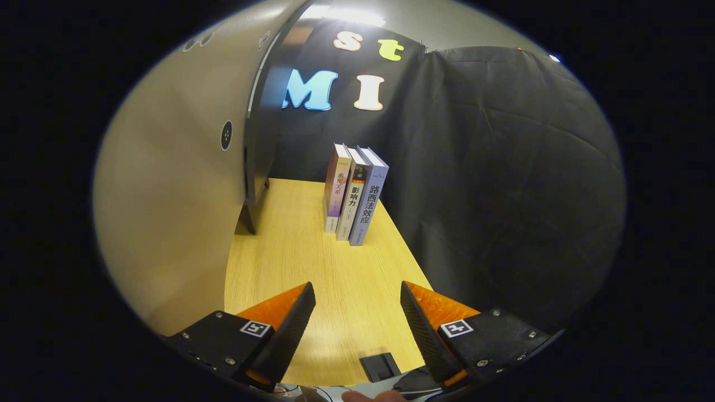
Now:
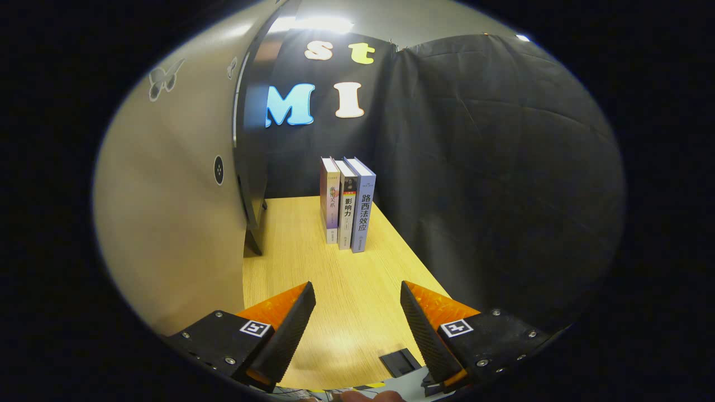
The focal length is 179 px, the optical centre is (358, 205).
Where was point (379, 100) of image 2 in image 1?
[399, 97]
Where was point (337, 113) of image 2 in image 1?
[356, 103]
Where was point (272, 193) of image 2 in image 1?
[277, 173]
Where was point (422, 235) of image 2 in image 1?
[420, 238]
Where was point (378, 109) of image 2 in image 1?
[397, 106]
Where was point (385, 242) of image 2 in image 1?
[384, 238]
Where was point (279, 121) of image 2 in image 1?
[296, 104]
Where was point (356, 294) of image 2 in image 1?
[347, 289]
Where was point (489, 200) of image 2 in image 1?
[494, 212]
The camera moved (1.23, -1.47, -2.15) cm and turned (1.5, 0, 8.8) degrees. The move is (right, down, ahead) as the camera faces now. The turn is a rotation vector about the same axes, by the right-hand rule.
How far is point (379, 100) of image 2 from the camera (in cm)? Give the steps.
In image 1: (399, 97)
Lens distortion: too large to triangulate
Depth by eye ≈ 103.9 cm
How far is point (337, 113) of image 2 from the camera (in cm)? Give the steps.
In image 1: (356, 103)
Lens distortion: too large to triangulate
Depth by eye ≈ 94.1 cm
